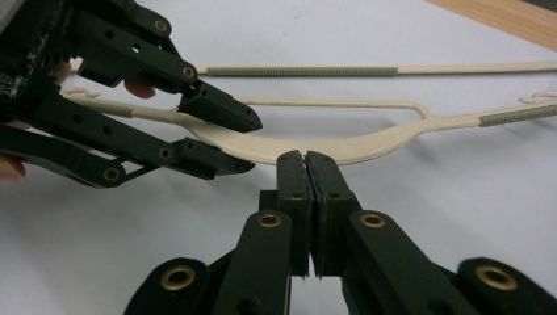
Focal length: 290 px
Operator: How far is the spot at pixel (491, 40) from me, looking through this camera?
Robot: 23.5 cm
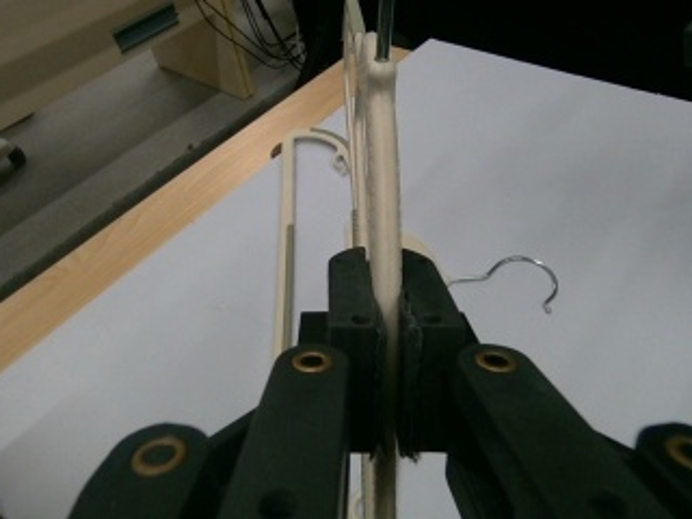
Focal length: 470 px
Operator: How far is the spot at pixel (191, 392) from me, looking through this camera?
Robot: 32.3 cm
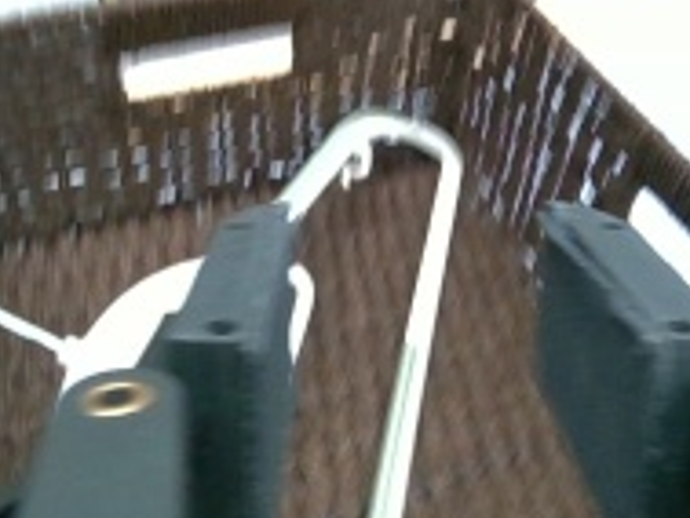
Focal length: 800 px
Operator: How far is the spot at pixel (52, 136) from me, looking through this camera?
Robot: 34.7 cm
